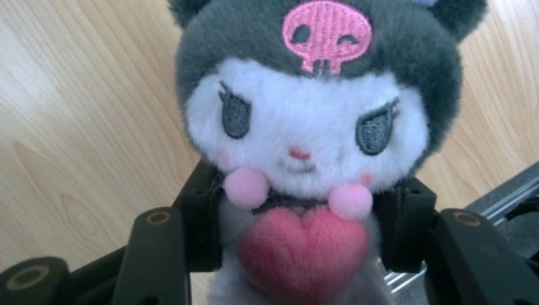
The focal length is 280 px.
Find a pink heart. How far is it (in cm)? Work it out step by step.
Position in the image: (301, 253)
Edge pixels: (252, 227), (351, 276)
Apparent size = √((351 - 252)² + (276 - 227)²) = 110 px
Physical size ≈ 2.8 cm
Depth = focal length × physical size / apparent size = 280 × 2.8 / 110 = 7.1 cm
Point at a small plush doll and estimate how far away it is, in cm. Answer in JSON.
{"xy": [319, 80], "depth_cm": 6.2}
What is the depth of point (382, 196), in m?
0.082
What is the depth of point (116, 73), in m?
0.235
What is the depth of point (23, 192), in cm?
24.2
